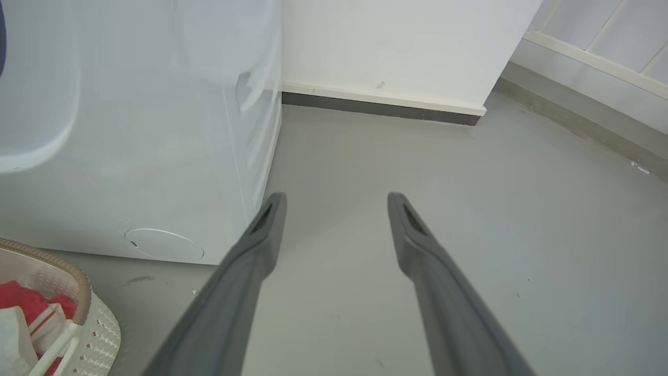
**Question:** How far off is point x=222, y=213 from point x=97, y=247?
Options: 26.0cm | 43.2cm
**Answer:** 26.0cm

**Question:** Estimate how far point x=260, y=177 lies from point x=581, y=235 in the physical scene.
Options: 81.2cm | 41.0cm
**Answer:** 81.2cm

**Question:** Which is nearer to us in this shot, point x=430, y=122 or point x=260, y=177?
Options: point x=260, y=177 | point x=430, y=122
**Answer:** point x=260, y=177

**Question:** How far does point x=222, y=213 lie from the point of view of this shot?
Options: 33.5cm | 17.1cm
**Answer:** 33.5cm

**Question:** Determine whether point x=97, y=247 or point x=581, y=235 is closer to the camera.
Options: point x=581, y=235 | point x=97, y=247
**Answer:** point x=97, y=247

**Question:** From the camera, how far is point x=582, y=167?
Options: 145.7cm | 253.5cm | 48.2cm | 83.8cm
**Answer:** 83.8cm

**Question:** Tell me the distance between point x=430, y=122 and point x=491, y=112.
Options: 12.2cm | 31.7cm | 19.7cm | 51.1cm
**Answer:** 31.7cm

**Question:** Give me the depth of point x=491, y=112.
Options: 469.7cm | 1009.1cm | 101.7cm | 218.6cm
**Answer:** 101.7cm

